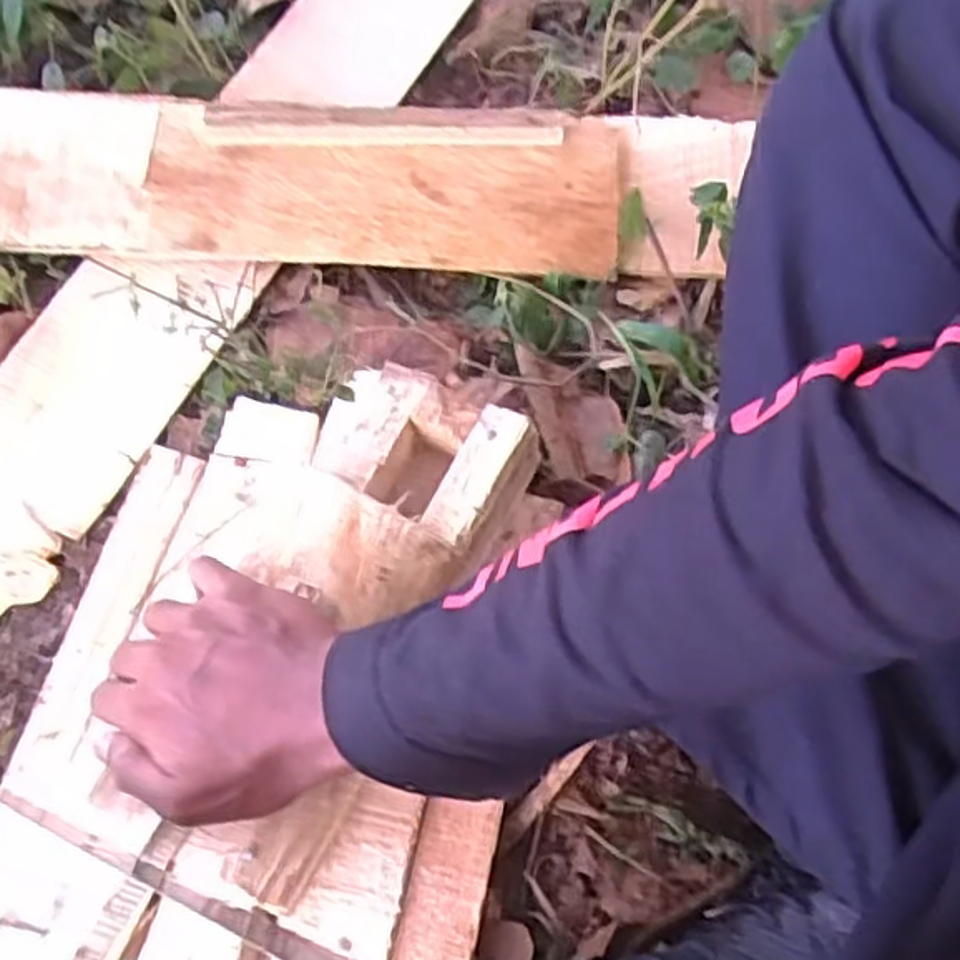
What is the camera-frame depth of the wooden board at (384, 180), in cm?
63.6
